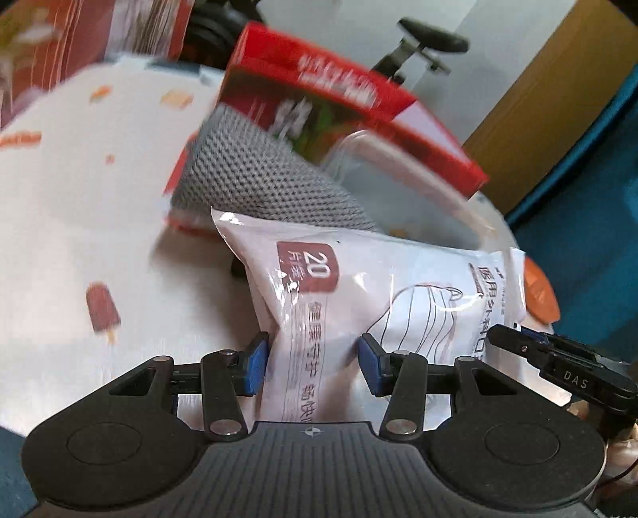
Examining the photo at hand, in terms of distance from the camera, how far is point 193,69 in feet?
1.391

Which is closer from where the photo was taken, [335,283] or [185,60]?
[335,283]

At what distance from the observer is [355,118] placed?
8.91 inches

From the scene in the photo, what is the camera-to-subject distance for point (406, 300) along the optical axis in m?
0.168

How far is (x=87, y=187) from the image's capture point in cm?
20.2

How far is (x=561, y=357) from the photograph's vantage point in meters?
0.149

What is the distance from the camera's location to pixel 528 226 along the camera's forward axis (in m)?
0.638

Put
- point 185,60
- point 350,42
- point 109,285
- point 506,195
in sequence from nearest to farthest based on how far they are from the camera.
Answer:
point 109,285 < point 185,60 < point 506,195 < point 350,42

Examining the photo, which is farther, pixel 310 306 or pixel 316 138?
pixel 316 138

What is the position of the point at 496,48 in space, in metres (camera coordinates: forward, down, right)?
(0.653, -0.746, 0.617)

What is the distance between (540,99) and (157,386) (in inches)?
38.28

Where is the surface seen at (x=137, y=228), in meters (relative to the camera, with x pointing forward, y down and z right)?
(0.209, -0.032, -0.141)

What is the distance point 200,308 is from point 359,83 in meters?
0.402

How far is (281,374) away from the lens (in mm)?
133

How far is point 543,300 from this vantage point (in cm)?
44.4

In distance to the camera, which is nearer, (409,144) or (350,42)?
(409,144)

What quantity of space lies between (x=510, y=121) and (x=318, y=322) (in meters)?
0.854

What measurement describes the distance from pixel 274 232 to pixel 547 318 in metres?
0.565

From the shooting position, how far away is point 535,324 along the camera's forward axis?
0.442 m

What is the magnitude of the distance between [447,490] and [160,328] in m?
0.188

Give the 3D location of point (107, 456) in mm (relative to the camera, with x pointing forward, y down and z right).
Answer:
(41, 39, -43)

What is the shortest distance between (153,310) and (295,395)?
0.116 m

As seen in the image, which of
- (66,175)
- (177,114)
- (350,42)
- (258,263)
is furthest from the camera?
(350,42)
